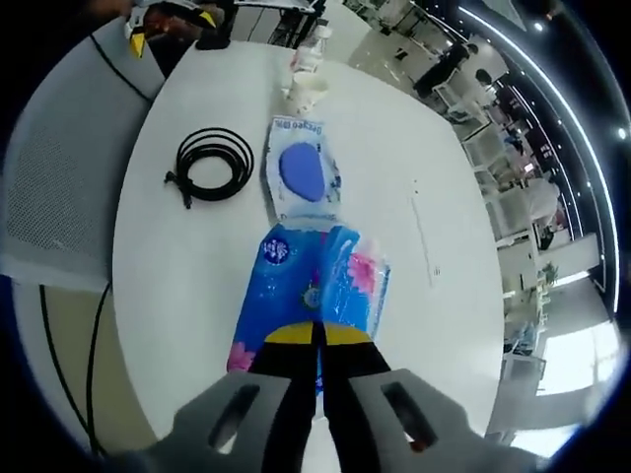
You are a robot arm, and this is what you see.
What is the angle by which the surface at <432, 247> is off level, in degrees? 0
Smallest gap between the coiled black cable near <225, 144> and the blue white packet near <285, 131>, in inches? 0.7
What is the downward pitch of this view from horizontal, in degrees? 61
